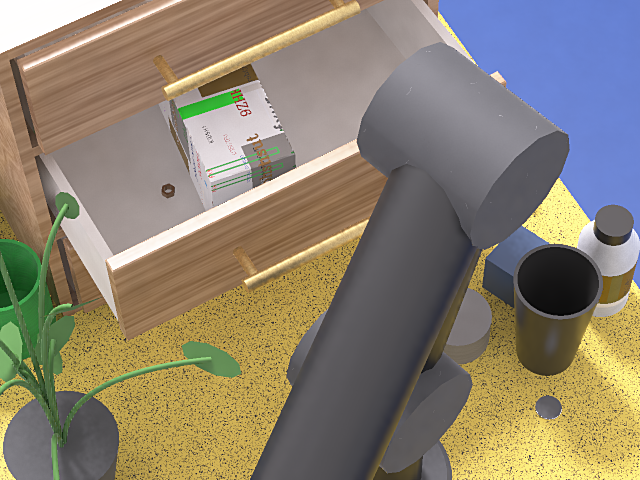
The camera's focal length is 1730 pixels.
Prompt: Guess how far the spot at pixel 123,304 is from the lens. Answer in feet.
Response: 4.0

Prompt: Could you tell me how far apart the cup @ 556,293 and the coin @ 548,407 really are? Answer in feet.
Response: 0.3

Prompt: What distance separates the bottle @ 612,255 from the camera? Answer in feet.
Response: 4.4

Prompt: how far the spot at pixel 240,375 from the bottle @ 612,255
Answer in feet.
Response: 1.0

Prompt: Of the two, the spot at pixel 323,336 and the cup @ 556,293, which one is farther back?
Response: cup @ 556,293

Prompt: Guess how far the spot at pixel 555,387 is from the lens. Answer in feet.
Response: 4.5

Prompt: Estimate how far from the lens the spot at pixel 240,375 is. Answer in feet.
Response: 4.6

